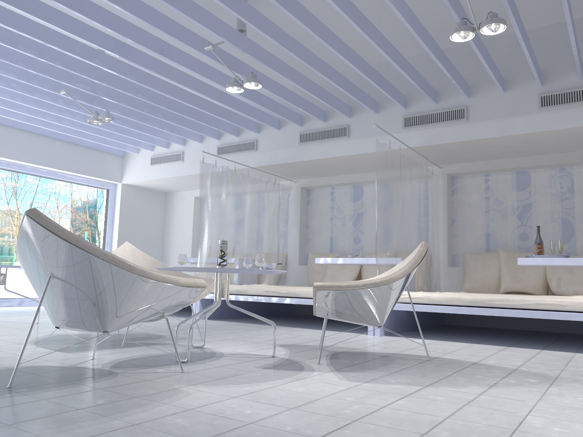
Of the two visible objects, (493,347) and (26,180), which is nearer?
(493,347)

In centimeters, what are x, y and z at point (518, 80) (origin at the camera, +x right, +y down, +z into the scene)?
(230, -140, 512)

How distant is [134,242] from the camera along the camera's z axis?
8.57 m

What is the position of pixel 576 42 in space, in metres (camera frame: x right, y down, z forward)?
(2.37, -1.46, 4.20)

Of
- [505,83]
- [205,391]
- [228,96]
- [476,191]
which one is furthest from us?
[476,191]

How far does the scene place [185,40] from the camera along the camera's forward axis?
431 centimetres

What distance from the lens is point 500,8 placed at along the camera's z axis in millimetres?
4759

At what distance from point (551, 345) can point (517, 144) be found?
2.20 meters

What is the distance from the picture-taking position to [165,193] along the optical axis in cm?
921

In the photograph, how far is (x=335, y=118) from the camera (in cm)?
626

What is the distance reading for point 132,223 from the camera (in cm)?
856

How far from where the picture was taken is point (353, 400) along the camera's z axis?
6.69 ft

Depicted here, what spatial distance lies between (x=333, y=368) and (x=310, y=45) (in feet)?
13.0

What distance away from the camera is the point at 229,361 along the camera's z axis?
2.94 m

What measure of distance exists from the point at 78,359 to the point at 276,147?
14.3 ft

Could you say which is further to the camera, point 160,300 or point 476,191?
point 476,191

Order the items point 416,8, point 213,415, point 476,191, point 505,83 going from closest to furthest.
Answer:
point 213,415
point 416,8
point 505,83
point 476,191

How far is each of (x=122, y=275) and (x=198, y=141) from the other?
5425 mm

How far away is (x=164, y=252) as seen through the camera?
908 cm

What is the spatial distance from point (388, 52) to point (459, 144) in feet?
5.24

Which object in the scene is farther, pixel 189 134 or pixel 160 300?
pixel 189 134

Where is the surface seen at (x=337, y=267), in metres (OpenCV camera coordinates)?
(0.63, 0.67, 6.92)

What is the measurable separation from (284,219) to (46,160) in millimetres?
3552
